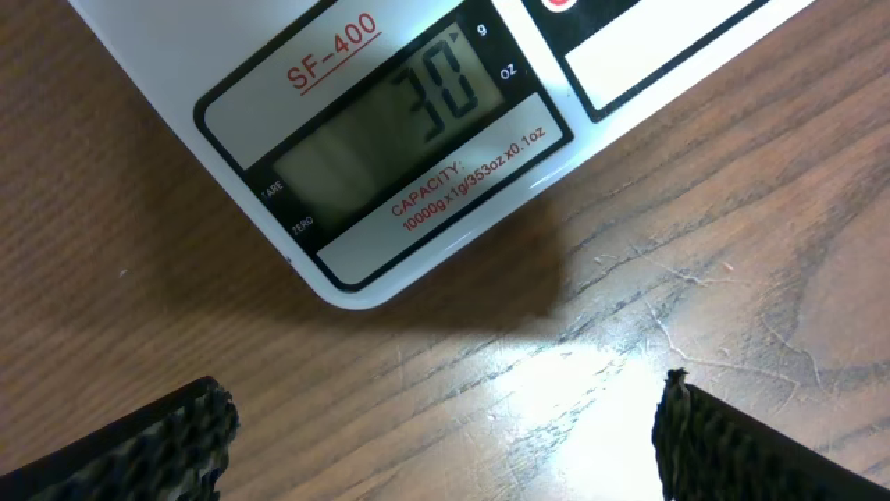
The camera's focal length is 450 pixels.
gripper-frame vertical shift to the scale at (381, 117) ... 0.05 meters up
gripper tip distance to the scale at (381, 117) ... 0.07 meters
